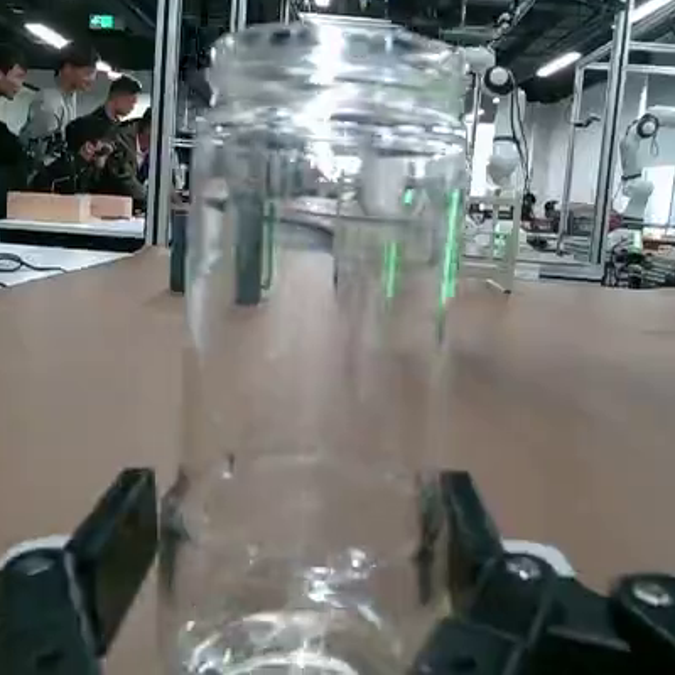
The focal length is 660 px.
<question>What is the bottle @ [323, 338]'s position relative to the fingertips, in the tool frame in cm?</question>
<answer>0.7 centimetres right / 4.6 centimetres up / 4.2 centimetres back</answer>
